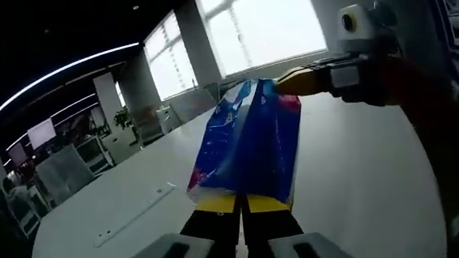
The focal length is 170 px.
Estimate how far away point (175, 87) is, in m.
3.865
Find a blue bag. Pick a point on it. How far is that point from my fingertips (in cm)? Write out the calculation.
Where the fingertips would meet: pixel (242, 179), depth ≈ 12.4 cm
Blue bag: pixel (245, 157), depth ≈ 12.0 cm
Forward = object depth - fingertip depth = 12.0 - 12.4 = -0.4 cm
Right of the fingertips ≈ 0.3 cm
Down from the fingertips ≈ -1.9 cm
Distance = √(forward² + right² + down²) = √((-0.4)² + 0.3² + (-1.9)²) = 2.0 cm
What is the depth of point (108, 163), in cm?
181.1
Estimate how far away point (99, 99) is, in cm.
396.1
